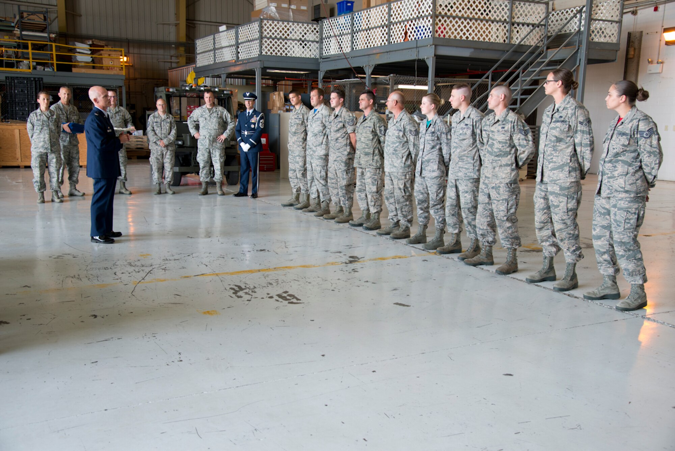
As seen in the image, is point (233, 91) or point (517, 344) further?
point (233, 91)

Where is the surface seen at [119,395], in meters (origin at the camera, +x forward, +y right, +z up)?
(2.72, -1.09, -0.85)

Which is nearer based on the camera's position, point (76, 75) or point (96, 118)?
point (96, 118)

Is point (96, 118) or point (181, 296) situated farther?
point (96, 118)

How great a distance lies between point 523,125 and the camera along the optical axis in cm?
486

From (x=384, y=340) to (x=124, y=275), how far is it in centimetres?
262

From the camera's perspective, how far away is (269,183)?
1252 cm

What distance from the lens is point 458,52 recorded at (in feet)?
35.4

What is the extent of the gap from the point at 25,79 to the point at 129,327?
53.2ft

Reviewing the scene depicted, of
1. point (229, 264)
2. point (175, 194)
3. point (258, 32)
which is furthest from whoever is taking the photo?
point (258, 32)

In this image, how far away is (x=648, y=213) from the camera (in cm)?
883

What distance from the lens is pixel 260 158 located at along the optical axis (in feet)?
51.9

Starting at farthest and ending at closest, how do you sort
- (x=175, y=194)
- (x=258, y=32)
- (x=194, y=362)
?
(x=258, y=32) → (x=175, y=194) → (x=194, y=362)

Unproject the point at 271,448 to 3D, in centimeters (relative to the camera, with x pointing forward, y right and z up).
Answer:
(231, -28, -94)

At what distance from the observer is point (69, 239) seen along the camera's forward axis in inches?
247

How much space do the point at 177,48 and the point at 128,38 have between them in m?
2.29

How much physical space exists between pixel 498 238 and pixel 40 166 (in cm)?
717

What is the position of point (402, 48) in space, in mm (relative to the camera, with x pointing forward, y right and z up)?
(11250, 1342, 3645)

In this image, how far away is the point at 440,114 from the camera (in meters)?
13.6

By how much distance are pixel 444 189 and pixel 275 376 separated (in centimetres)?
358

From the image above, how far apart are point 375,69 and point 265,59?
2.94m

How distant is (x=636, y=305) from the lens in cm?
413

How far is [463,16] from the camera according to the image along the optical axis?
10711 millimetres
